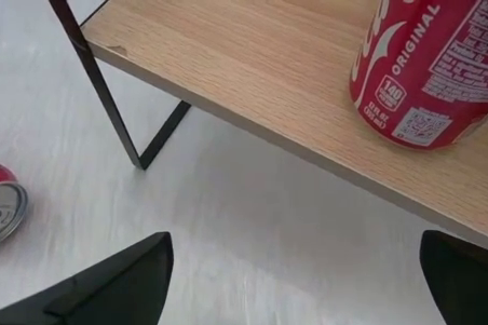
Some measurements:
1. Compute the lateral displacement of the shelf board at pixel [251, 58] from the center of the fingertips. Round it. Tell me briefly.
Looks like 2 centimetres left.
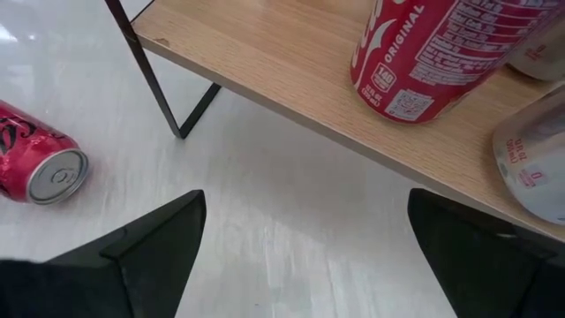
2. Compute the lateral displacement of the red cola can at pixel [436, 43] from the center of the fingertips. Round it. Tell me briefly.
Looks like 5 centimetres right.
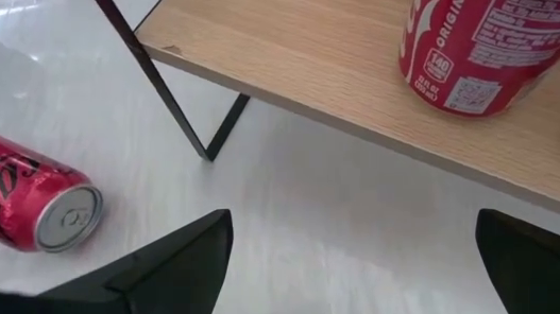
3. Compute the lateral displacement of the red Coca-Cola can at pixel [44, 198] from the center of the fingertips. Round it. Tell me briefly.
Looks like 20 centimetres left.
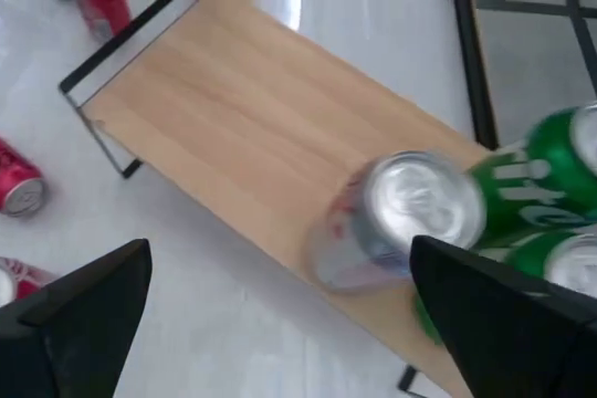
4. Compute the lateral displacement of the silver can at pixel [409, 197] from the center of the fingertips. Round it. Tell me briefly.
Looks like 6 centimetres right.
